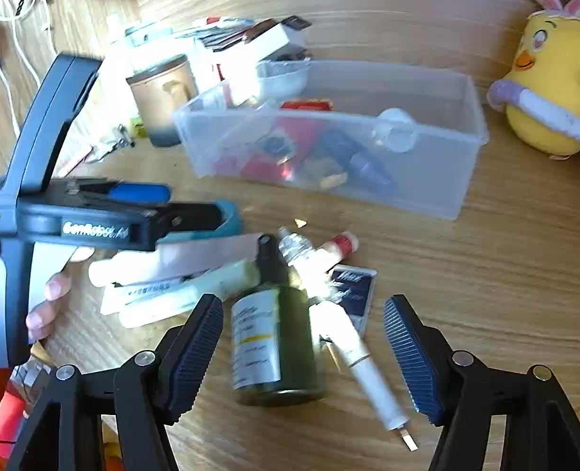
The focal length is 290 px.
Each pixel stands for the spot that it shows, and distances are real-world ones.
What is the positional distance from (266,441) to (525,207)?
26.0 cm

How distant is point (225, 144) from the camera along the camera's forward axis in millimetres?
248

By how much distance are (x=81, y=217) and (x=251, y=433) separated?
0.133 meters

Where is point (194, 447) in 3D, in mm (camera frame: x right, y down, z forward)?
(-51, 112, 119)

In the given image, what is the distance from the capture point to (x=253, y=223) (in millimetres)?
233

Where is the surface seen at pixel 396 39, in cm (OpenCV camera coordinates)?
(14.9, -27.9, 33.0)

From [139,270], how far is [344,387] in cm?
15.9

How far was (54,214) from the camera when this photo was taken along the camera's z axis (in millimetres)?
105

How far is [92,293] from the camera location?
8.09 inches

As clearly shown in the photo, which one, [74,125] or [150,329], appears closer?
[150,329]

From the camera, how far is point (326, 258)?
0.592 feet

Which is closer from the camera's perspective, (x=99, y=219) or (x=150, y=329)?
(x=99, y=219)

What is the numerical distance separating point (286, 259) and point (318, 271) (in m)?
0.019

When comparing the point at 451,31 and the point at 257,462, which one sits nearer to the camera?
the point at 257,462

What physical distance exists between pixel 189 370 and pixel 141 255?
14.9 cm

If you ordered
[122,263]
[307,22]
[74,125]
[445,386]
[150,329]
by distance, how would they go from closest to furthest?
1. [445,386]
2. [150,329]
3. [122,263]
4. [307,22]
5. [74,125]

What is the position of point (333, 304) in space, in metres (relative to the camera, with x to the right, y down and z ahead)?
(0.023, 0.036, 0.149)

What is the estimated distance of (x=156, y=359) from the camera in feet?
0.242

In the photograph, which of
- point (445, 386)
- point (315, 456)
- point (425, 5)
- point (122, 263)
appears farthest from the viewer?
point (425, 5)

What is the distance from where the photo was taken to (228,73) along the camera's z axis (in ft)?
1.235

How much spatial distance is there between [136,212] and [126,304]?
84 mm

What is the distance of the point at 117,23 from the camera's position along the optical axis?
0.386m

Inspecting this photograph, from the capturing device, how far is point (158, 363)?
0.073 m
